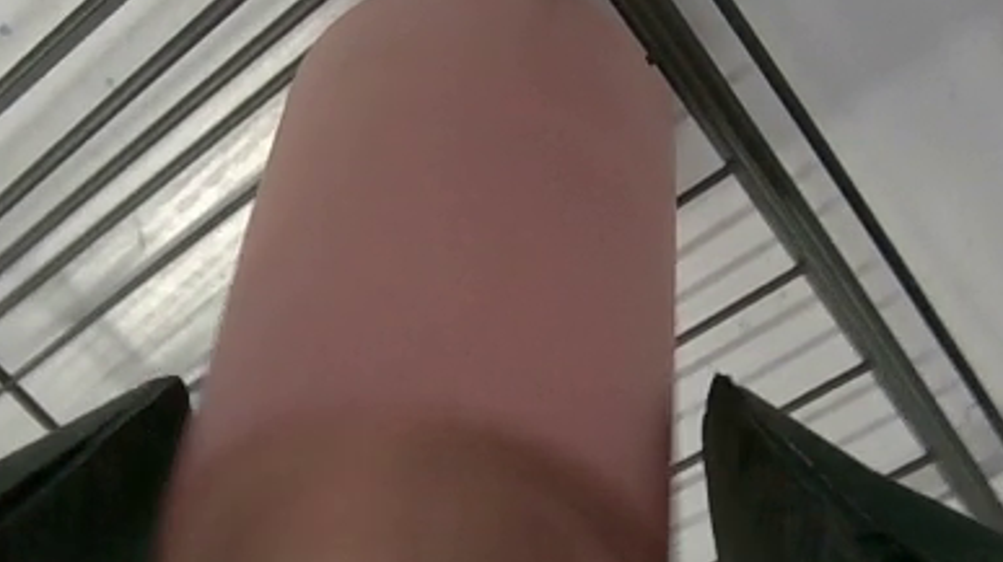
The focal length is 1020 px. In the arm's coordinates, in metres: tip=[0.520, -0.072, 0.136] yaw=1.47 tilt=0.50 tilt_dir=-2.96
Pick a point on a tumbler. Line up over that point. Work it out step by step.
Tumbler: at (447, 366)
Going straight down, the gripper lands at: (442, 405)
Gap right in the image ≈ 0.009 m
Gap up in the image ≈ 0.025 m
Image right, in the arm's axes = (cos(yaw), sin(yaw)) = (cos(1.47), sin(1.47)) = (0.101, 0.995)
Image up, in the arm's axes = (-sin(yaw), cos(yaw)) = (-0.995, 0.101)
Move = gap right * image right + gap up * image up = 0.009 * (0.101, 0.995) + 0.025 * (-0.995, 0.101) = (-0.024, 0.011) m
Goal = tip + move = (0.520, -0.072) + (-0.024, 0.011) = (0.496, -0.061) m
Length of the move = sqrt((-0.024)^2 + 0.011^2) = 0.026 m
Lined up to begin with (within 0.02 m)? 0.026 >= 0.02, so no
